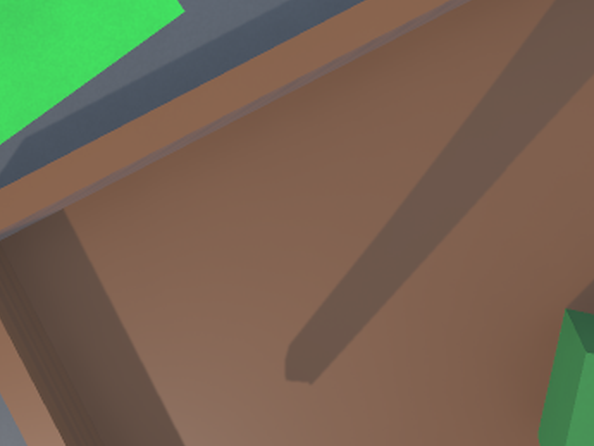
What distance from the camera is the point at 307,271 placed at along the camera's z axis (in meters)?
0.148

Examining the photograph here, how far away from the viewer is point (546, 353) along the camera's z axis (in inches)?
5.36

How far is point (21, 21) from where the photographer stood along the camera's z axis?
162 mm

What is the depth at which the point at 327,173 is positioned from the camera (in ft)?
0.473

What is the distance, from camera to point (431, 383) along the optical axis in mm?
144

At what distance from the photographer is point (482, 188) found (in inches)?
5.33

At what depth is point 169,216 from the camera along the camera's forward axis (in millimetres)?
155

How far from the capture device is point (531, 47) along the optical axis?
12.9 cm

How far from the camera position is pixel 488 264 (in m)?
0.137
